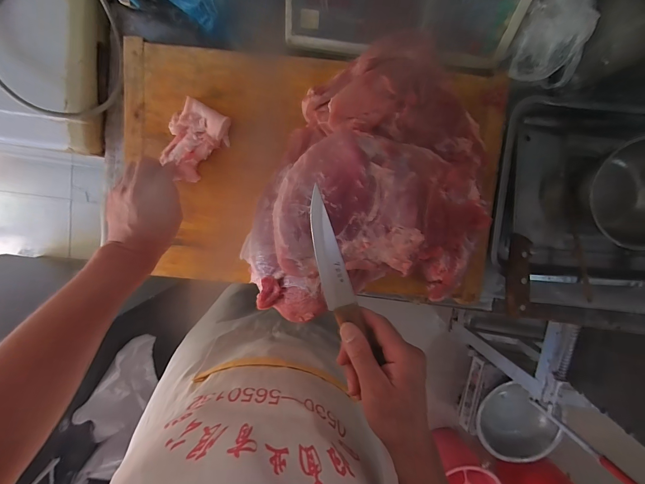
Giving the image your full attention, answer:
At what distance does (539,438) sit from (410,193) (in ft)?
5.227

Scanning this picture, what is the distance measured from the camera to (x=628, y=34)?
0.357m

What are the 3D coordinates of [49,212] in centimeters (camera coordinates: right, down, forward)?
(-126.9, -13.5, 139.1)

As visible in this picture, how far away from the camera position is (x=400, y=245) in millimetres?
369

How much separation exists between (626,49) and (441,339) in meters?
1.405

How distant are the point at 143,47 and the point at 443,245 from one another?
51.7cm

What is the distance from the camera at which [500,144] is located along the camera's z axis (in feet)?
1.537

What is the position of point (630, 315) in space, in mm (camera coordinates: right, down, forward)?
(616, 148, 600)

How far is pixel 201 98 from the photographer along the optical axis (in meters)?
0.457

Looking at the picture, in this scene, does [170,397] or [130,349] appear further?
[130,349]

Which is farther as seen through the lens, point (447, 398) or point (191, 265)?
point (447, 398)

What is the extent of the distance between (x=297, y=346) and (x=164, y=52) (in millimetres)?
512

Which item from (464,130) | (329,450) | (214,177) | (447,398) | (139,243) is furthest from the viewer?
(447,398)

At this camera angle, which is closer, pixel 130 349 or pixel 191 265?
pixel 191 265

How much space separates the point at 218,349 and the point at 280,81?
0.467 m

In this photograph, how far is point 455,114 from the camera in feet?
1.371

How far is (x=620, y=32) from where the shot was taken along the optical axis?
1.202ft

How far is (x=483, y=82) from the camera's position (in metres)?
0.470

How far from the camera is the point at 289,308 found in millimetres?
432

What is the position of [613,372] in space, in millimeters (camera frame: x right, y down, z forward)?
(719, 323, 740)

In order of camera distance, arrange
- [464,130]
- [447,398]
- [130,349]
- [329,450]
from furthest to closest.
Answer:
[447,398] → [130,349] → [464,130] → [329,450]

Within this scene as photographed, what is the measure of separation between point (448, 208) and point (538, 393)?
93.8 cm

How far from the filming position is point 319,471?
0.284m
